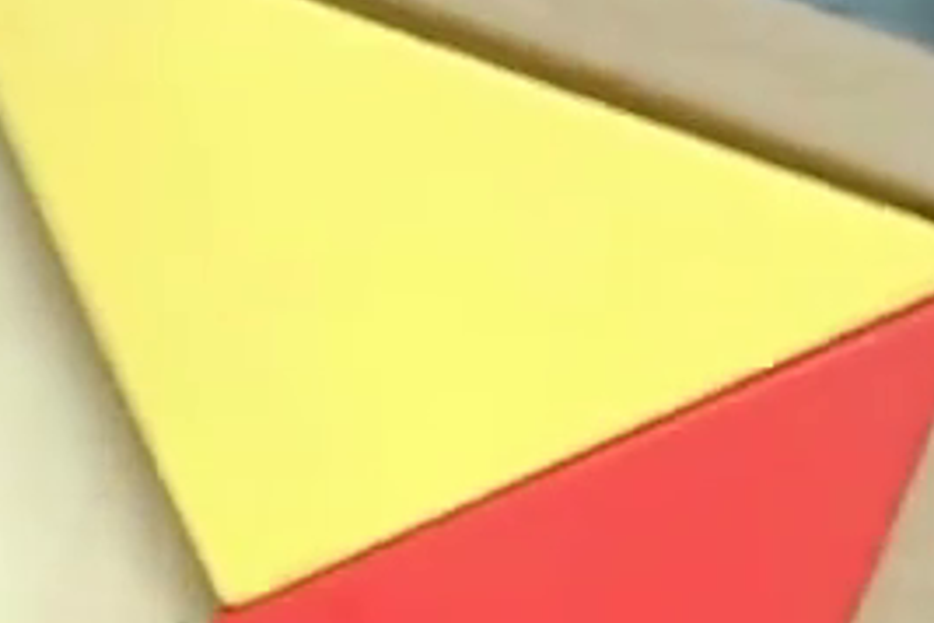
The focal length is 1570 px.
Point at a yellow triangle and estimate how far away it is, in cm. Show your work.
Pixel: (390, 271)
Edges: (247, 596), (444, 50)
Apparent span = sqrt((444 - 247)**2 + (596 - 50)**2) = 580 px
Physical span ~ 4.7 cm
Depth = focal length * physical span / apparent span = 1570 * 4.7 / 580 = 12.7 cm
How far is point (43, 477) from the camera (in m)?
0.140
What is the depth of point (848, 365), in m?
0.126
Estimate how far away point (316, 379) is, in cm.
12.9
